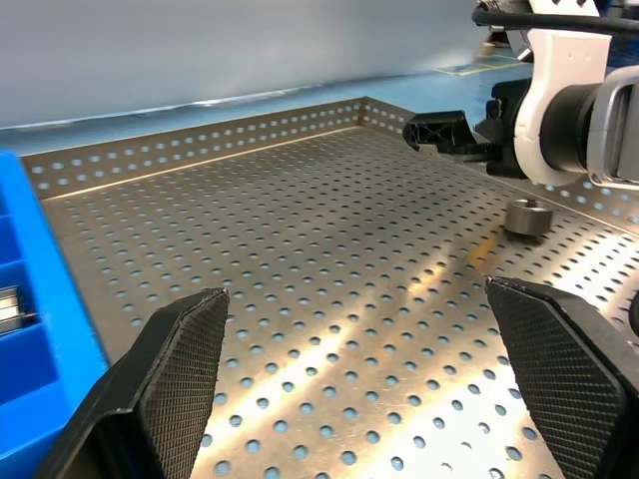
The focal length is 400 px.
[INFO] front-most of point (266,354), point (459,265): Point (266,354).
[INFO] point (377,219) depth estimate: 15.3 inches.
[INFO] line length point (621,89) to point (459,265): 6.6 inches.
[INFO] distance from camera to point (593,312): 3.0 inches.
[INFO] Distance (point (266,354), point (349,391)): 2.2 inches.
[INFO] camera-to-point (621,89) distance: 8.0 inches.
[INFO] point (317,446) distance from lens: 7.9 inches.
